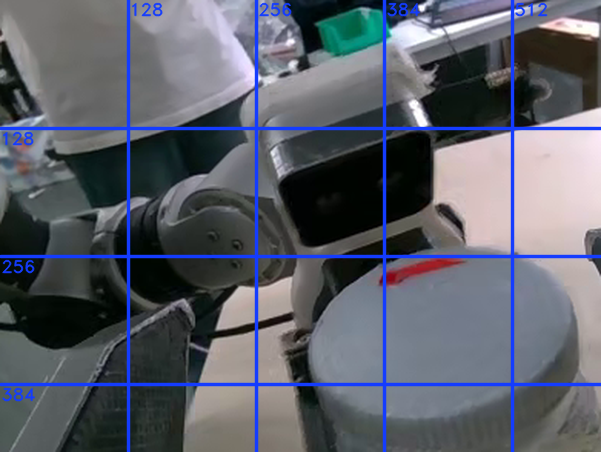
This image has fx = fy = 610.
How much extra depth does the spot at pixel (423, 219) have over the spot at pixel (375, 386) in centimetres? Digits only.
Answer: 9.4
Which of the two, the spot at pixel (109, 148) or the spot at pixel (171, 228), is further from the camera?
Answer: spot at pixel (109, 148)
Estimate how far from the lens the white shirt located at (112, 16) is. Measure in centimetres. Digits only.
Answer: 107.6
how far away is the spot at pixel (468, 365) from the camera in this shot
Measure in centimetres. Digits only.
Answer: 8.6
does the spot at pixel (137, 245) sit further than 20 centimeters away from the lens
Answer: yes
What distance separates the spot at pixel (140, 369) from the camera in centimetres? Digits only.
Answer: 8.4
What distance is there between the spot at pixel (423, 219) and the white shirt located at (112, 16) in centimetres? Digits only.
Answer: 102.8
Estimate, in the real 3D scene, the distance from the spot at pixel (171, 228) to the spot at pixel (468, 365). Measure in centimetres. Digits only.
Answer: 23.8
